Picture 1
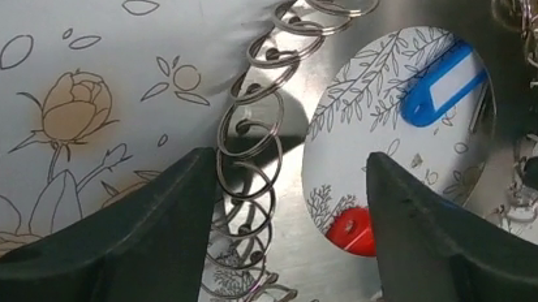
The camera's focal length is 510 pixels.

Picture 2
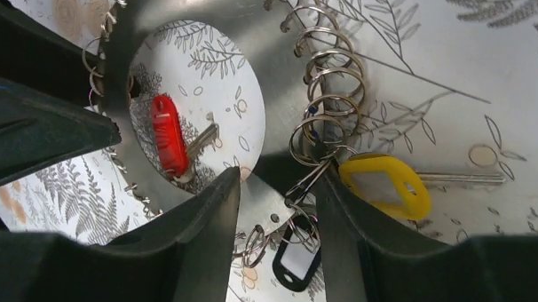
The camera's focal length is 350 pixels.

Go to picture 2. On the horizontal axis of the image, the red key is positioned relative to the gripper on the left.
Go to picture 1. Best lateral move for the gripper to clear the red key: left.
